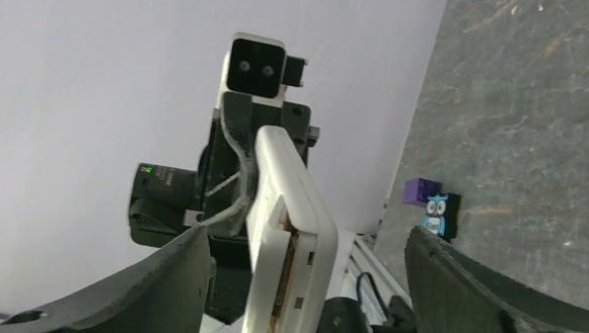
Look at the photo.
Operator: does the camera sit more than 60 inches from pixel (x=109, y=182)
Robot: No.
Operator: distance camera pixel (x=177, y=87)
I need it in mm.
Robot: Approx. 717 millimeters.
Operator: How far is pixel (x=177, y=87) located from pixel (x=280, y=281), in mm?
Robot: Approx. 625 millimeters.
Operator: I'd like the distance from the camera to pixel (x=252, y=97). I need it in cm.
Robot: Approx. 31.1 centimeters.
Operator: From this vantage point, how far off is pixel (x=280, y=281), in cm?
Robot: Approx. 14.2 centimeters.
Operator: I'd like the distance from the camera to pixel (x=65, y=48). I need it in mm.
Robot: Approx. 679 millimeters.
